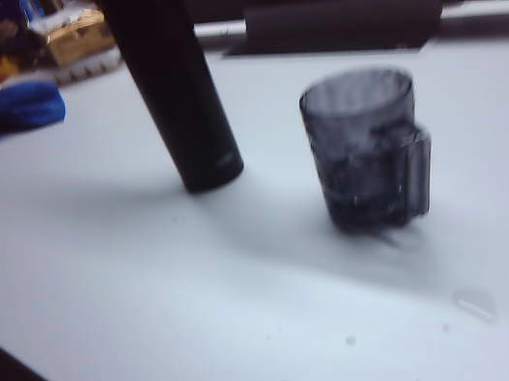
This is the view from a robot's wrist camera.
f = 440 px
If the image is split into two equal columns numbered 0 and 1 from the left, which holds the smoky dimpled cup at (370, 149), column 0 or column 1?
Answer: column 1
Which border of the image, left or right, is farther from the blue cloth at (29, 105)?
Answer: right
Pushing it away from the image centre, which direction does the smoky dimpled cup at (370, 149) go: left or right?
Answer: right
